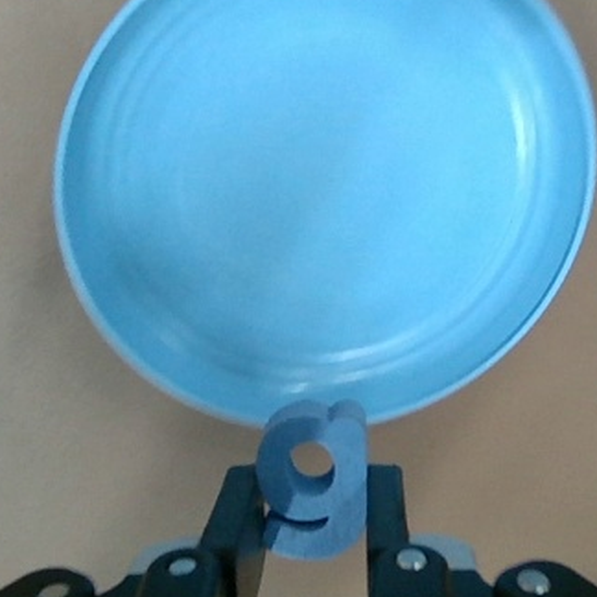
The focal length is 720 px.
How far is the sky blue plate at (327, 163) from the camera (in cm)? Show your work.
True size ≈ 19.4 cm
Edge pixels: (56, 166), (596, 166)
Size in the image = 596 − 56 = 540 px
Depth = focal length × true size ÷ size in the image = 720 × 19.4 ÷ 540 = 25.9 cm
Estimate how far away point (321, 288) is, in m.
0.296
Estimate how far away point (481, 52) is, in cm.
26.5
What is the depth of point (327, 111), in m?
0.266
